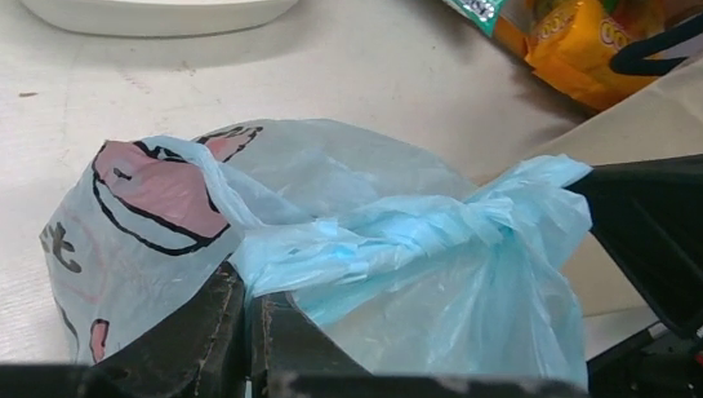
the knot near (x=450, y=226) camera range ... 6.9 in
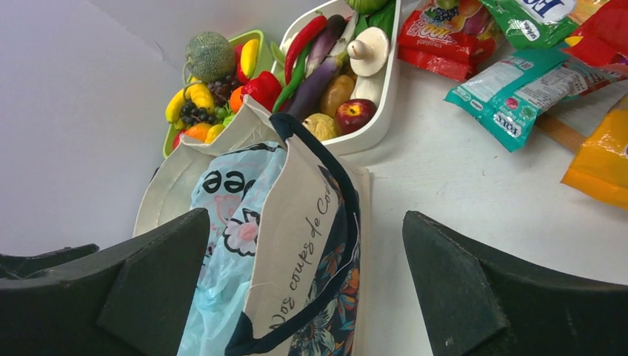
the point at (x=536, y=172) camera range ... 15.9 in
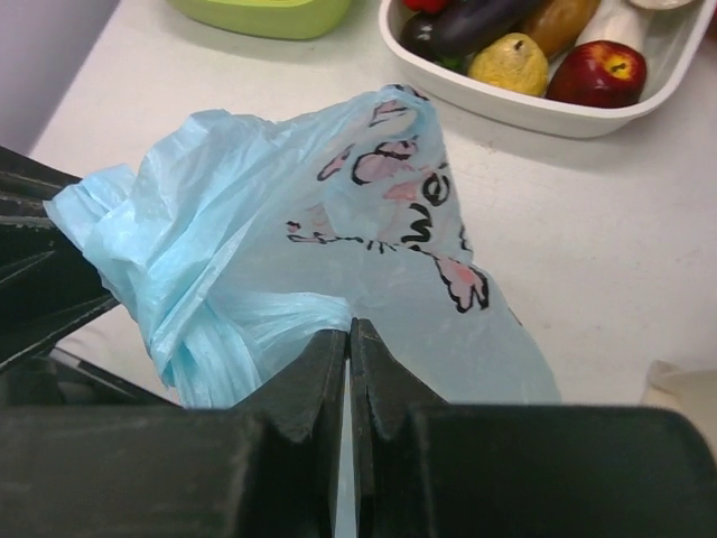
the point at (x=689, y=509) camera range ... 1.1 in
